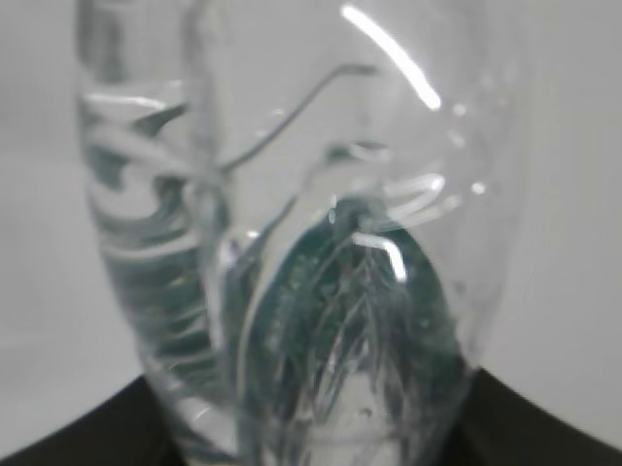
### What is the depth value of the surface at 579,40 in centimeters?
34.5

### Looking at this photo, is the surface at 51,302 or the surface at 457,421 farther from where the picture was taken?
surface at 51,302

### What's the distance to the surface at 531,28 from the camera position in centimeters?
35.8

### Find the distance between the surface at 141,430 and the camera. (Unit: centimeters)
6.6

